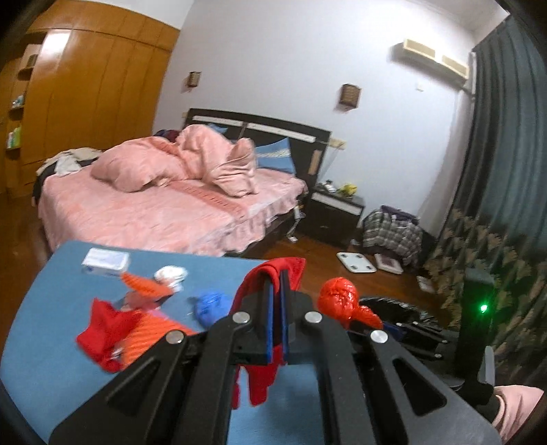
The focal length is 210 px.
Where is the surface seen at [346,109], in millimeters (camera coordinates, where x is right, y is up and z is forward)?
(758, 1186, 1906)

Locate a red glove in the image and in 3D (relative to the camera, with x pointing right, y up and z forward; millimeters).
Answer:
[271,275], at (-1, -27, 105)

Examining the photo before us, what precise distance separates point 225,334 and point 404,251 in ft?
7.195

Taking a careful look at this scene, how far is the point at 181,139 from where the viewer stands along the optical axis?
4.356 ft

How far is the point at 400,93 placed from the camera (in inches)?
64.32

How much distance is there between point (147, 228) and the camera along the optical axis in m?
0.635

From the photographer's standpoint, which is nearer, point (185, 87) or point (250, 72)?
point (250, 72)

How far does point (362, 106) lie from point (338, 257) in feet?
5.131

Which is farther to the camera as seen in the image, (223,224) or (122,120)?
(122,120)

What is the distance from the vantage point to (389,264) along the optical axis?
1771 mm

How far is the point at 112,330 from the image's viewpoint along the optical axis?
7.72 inches

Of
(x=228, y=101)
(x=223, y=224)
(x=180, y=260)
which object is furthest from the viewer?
(x=228, y=101)

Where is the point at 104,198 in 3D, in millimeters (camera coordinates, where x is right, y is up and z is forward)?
(-753, 110, 721)

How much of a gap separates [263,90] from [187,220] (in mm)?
2080

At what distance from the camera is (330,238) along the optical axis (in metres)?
1.939

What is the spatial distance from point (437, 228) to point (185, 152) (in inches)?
97.19

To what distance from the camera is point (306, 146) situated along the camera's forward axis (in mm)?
2104

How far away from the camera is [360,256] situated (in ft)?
6.095

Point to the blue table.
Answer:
(50,344)
